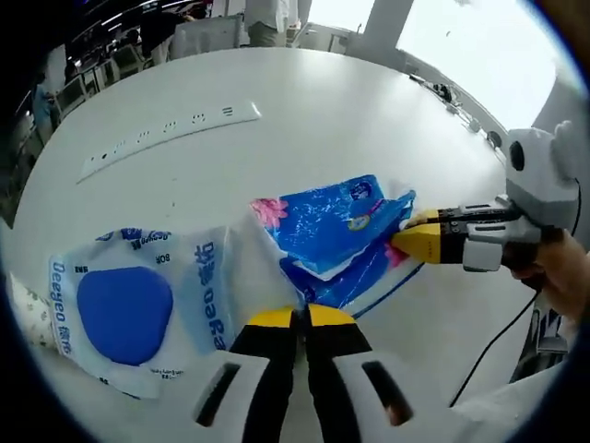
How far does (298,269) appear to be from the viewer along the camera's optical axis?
0.127m

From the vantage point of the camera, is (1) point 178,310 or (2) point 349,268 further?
(2) point 349,268

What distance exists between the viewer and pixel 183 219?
14.1 centimetres

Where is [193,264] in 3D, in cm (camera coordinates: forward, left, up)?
(11.3, 7.2, -3.0)

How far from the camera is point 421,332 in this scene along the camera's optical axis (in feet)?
0.406

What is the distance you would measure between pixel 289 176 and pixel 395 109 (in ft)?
1.164

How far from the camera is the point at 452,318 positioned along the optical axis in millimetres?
132

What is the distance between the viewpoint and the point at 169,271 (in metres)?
0.109

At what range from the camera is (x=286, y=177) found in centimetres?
18.1

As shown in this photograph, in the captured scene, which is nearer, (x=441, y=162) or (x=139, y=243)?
(x=139, y=243)

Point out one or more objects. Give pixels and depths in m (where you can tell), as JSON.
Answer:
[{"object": "pale wipes pack", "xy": [138, 305]}, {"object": "blue tissue pack", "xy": [336, 231], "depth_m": 0.152}, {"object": "white table", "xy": [304, 111], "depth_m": 0.257}]

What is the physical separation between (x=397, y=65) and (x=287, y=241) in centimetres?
212.3

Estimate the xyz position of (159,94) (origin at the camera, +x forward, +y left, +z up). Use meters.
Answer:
(0.249, 0.284, 0.250)

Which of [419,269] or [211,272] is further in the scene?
[419,269]

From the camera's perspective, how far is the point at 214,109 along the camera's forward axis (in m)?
0.229

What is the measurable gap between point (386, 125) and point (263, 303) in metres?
0.331

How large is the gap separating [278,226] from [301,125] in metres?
0.154

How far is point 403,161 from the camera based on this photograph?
239 mm
